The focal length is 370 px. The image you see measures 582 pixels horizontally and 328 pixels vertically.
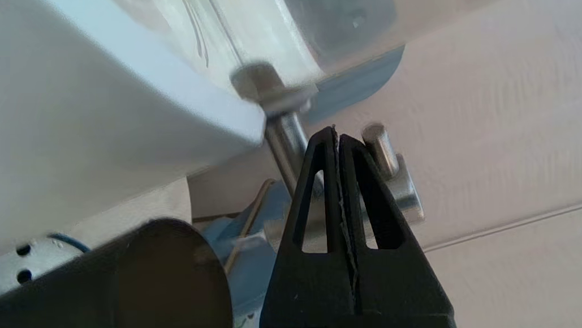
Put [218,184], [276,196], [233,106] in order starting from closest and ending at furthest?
[233,106] < [276,196] < [218,184]

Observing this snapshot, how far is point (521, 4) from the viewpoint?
2.772ft

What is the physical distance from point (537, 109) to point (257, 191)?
0.856 metres

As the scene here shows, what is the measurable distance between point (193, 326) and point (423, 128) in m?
0.946

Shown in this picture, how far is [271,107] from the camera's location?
121mm

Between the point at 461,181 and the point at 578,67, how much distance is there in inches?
15.53

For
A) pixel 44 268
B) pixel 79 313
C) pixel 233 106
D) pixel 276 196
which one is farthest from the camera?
pixel 276 196

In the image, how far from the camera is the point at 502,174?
1002mm

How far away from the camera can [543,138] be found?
943 mm

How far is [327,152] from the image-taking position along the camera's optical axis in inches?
4.70

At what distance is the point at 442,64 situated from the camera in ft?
3.064

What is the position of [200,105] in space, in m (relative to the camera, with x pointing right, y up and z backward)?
(-0.021, 0.013, -0.085)

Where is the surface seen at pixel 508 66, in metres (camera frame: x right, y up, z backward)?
(0.545, 0.244, -0.900)

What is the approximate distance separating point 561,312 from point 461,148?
0.622 metres

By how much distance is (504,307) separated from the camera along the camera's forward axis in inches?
45.34

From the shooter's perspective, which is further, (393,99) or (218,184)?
(218,184)

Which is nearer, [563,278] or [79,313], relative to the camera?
[79,313]

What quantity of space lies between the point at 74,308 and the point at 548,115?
1.090 meters

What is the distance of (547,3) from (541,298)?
85.1 cm

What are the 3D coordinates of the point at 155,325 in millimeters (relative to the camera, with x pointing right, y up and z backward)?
(-58, -69, -161)

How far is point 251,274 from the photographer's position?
2.421ft

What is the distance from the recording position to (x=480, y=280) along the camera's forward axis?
44.75 inches

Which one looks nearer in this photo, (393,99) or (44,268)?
(44,268)
